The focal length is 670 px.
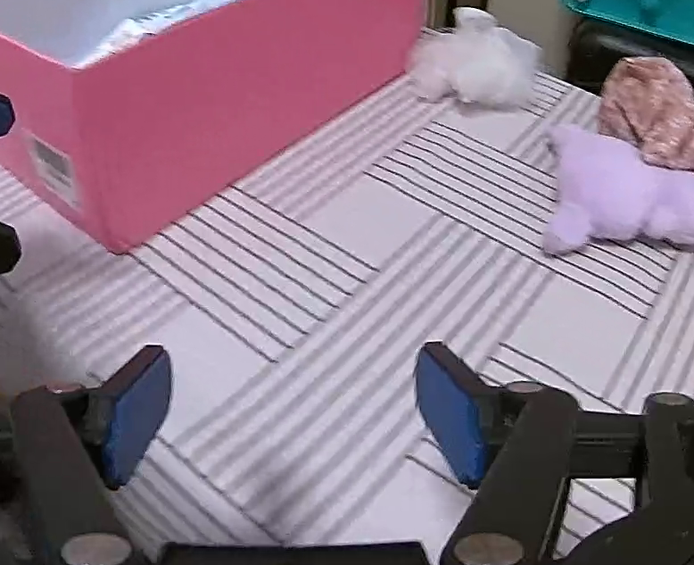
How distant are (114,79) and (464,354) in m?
0.19

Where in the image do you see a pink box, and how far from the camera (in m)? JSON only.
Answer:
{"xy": [210, 91], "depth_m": 0.314}

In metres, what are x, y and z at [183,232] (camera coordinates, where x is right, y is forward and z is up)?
(-0.084, 0.337, 0.025)

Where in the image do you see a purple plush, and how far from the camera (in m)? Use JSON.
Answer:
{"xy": [630, 200], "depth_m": 0.325}

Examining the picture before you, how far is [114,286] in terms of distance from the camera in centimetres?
30.7

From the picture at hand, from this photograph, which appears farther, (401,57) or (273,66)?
(401,57)

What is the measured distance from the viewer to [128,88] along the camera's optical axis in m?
0.27

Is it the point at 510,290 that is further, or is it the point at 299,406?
the point at 510,290

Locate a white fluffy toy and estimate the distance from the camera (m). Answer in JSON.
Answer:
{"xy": [478, 62], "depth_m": 0.407}

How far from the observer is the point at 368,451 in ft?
0.83

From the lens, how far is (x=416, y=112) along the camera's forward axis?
426mm

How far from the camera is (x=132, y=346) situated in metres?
0.28

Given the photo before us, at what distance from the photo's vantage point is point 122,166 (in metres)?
0.29

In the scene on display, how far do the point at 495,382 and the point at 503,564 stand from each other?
0.729ft

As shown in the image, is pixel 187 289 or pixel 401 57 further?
pixel 401 57

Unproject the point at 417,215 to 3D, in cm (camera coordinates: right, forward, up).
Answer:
(3.8, 35.4, 3.5)

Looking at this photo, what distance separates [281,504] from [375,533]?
0.117 feet

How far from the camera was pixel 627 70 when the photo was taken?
358 millimetres

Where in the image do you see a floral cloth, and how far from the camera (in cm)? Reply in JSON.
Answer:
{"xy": [666, 120], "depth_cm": 32.6}

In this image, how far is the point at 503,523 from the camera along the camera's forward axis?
0.07m

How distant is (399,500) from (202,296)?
0.13 m
